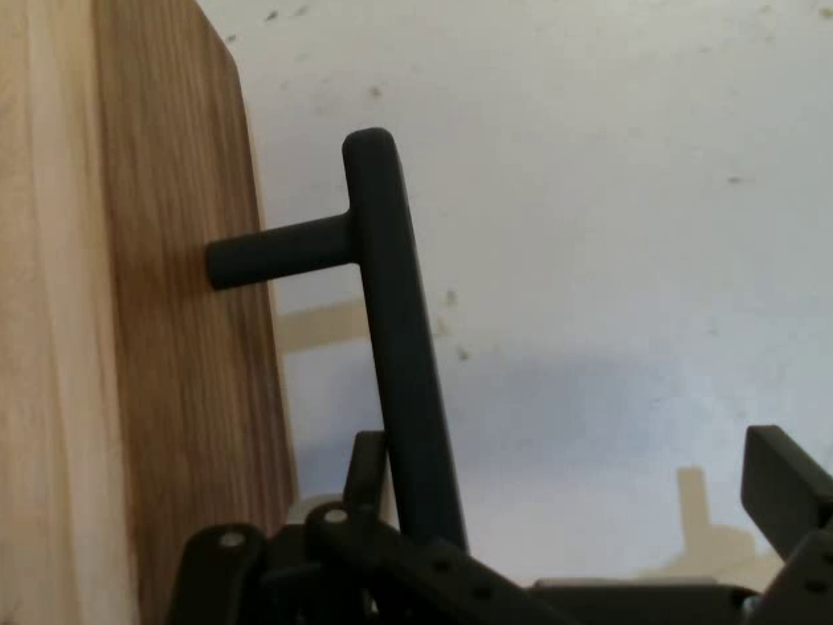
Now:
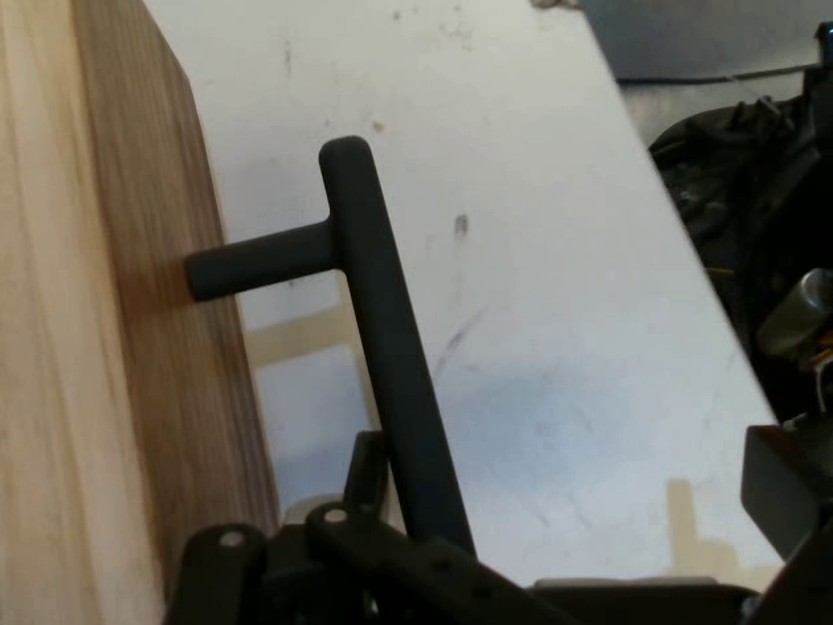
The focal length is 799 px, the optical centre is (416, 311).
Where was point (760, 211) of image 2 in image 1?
out of view
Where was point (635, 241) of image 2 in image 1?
out of view
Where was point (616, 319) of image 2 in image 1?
out of view
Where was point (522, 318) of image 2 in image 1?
out of view
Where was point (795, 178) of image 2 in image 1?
out of view
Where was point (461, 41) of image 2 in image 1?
out of view
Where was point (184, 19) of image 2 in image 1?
out of view
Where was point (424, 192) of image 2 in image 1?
out of view
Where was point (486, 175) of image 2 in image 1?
out of view
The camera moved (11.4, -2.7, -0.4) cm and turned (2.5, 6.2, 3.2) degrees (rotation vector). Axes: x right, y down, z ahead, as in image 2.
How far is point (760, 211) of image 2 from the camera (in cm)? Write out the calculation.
Match in image 1: out of view, so can't triangulate
Estimated depth ≈ 65.8 cm
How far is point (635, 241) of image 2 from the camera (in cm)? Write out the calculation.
Match in image 1: out of view, so can't triangulate
Estimated depth ≈ 27.0 cm
